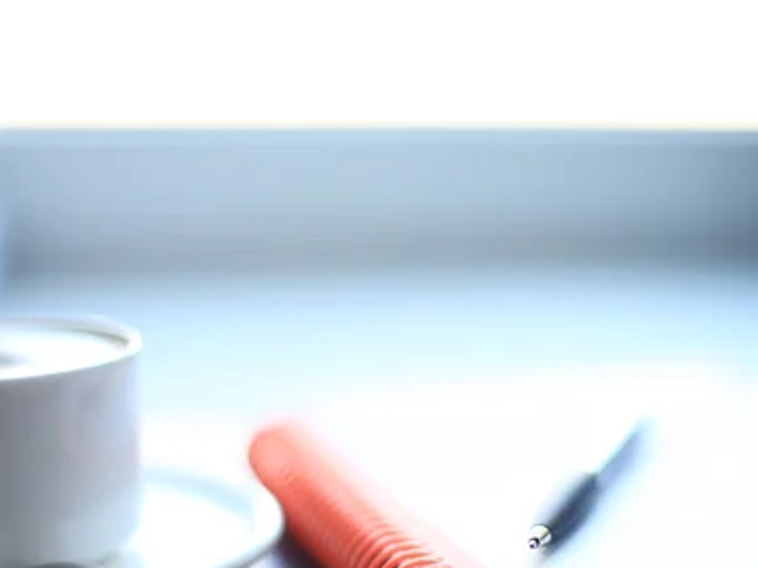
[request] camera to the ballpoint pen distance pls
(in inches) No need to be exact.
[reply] 28 inches.
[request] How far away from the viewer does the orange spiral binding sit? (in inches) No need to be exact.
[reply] 27 inches.
